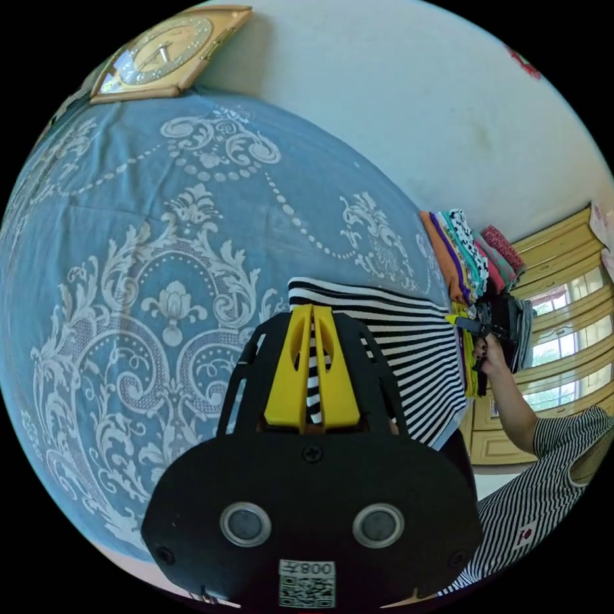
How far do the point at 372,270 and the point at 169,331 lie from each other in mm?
543

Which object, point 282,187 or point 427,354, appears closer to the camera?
point 282,187

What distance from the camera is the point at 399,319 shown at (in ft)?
1.79

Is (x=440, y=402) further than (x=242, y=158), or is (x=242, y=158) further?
(x=440, y=402)

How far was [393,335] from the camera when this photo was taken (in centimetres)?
50.2

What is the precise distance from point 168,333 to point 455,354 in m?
1.26

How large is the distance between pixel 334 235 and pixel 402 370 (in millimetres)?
445

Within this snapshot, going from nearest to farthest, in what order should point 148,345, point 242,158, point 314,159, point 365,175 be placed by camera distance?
point 148,345 < point 242,158 < point 314,159 < point 365,175

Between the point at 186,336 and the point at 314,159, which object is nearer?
the point at 186,336

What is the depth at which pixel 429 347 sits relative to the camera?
64.0 cm

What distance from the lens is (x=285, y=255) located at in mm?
388

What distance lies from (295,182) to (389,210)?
1.877 ft

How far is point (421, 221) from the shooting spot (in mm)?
1138

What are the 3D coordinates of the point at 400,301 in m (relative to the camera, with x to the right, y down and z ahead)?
(0.316, -0.020, 0.580)

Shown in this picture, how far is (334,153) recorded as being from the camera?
2.221 ft

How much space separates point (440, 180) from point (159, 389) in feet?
5.97

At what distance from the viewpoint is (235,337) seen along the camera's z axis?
28.6cm

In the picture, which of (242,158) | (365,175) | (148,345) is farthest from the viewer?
(365,175)

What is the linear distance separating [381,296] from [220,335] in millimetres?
444

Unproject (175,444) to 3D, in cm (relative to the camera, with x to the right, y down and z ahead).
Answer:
(-19.5, 19.8, 18.0)

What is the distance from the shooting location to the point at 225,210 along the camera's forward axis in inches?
13.21

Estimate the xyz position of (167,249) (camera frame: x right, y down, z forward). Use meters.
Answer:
(-0.239, -0.101, 0.255)

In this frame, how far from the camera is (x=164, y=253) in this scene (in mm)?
252
